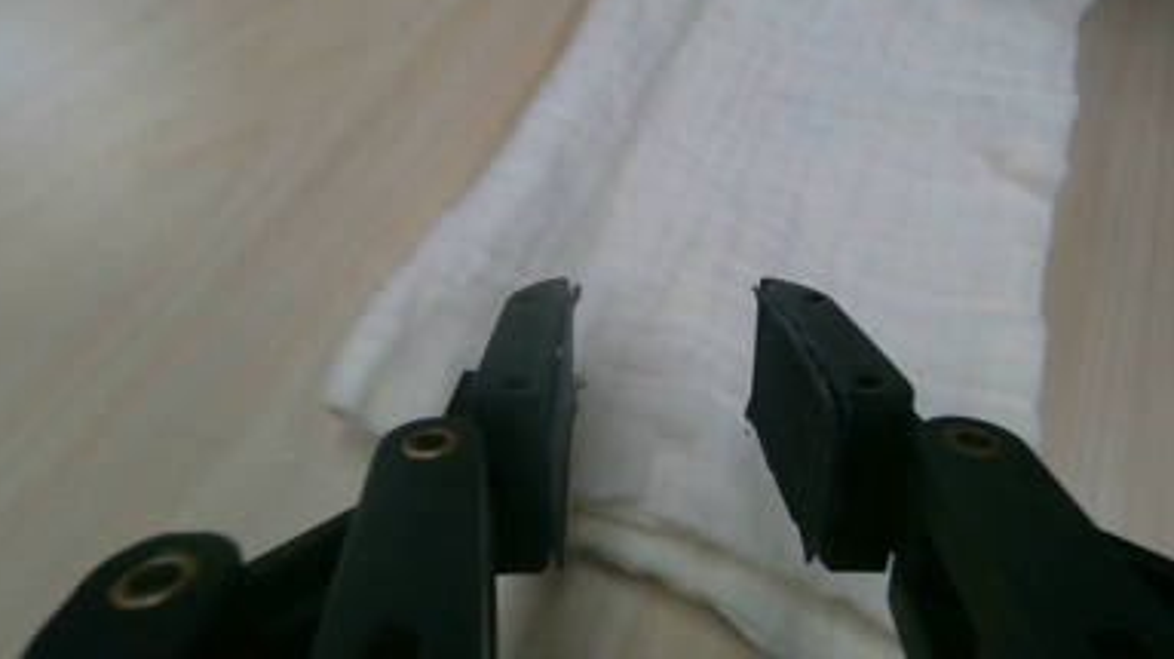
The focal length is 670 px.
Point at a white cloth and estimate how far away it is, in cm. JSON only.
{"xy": [801, 114], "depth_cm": 19.0}
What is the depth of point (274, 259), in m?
0.15
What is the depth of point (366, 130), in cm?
16.9
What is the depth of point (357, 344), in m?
0.14
